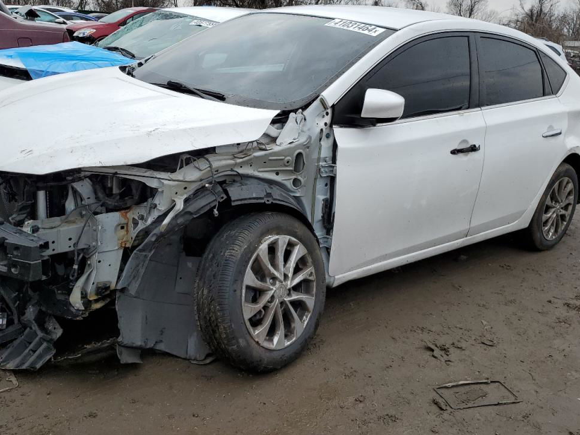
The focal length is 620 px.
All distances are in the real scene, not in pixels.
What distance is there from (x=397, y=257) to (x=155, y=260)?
4.88 ft

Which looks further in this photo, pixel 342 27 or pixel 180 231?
pixel 342 27

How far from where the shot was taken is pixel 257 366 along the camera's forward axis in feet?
9.50

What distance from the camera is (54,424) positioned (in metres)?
2.57

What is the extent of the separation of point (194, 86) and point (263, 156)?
0.80 m

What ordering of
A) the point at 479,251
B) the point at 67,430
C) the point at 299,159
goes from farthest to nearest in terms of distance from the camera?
the point at 479,251 > the point at 299,159 > the point at 67,430

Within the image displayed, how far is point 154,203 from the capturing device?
8.75 feet

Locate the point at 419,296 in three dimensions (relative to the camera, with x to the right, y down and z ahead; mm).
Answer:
(841, 513, 4062)

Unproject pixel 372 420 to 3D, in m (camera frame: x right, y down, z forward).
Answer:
(0.36, 0.90, 2.78)

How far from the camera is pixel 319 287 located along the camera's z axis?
3.15 metres

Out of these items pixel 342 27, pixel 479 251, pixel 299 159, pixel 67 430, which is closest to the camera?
pixel 67 430

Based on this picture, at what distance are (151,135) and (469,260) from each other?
9.91ft

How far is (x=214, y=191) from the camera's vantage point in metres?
2.75

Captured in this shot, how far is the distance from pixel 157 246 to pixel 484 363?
185 cm

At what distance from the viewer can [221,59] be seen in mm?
3733

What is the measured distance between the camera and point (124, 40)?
716cm

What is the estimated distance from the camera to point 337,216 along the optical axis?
3.19m

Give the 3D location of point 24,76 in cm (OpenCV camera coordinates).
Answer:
(-237, -126, 541)

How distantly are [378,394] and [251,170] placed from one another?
1.22 meters

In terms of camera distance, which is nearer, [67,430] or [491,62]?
[67,430]

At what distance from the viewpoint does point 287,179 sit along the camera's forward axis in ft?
9.92

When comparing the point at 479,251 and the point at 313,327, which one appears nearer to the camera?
the point at 313,327

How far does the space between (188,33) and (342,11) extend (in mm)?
3270
